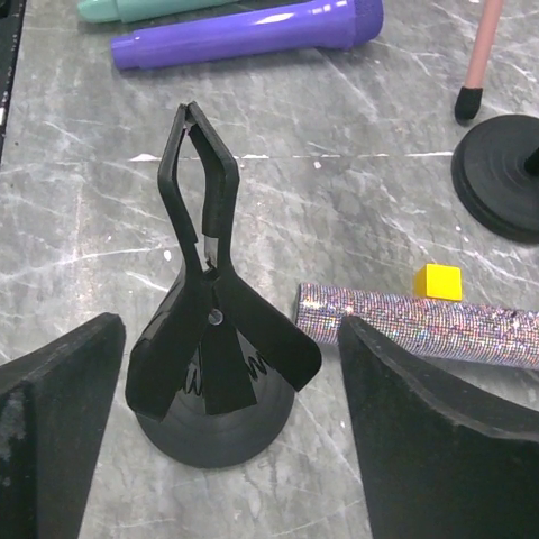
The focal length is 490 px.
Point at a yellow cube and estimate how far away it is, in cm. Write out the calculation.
Pixel: (437, 277)
Edges: (414, 282), (460, 282)
Span in pixels = 460 − 414 = 46 px
Actual span ≈ 3.1 cm
Distance from the camera = focal length × actual span / span in pixels = 490 × 3.1 / 46 = 33.0 cm
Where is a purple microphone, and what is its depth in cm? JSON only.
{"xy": [330, 25], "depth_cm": 41.0}
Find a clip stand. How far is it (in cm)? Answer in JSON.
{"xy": [221, 362], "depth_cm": 12.7}
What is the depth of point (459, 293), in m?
0.336
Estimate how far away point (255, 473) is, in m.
0.312
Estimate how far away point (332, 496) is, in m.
0.309
